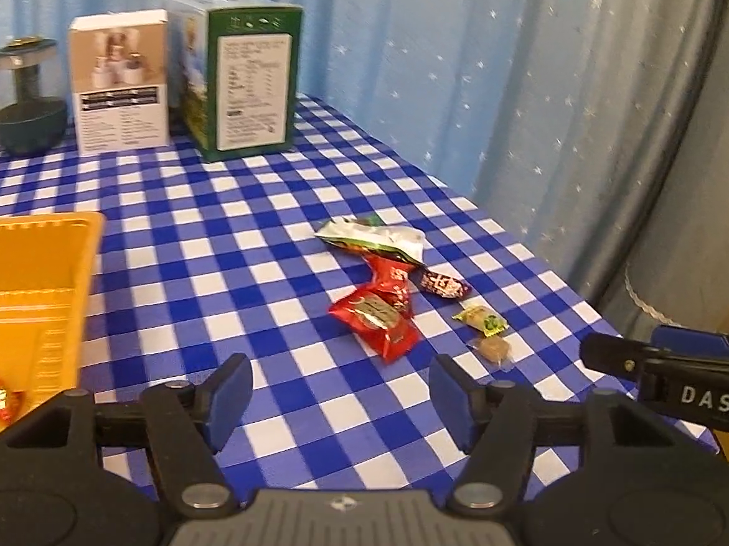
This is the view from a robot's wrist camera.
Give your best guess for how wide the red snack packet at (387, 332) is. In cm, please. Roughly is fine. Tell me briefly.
3 cm or so.
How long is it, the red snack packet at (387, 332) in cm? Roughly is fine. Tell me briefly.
around 7 cm
